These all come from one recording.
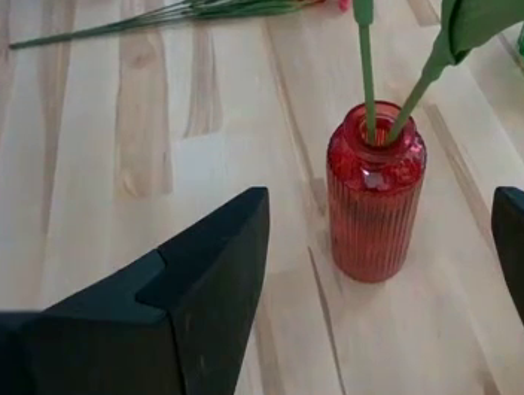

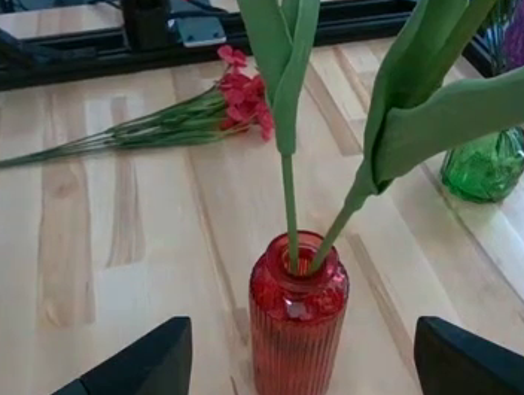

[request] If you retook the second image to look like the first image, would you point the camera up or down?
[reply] down
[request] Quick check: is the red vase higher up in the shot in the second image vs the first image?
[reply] no
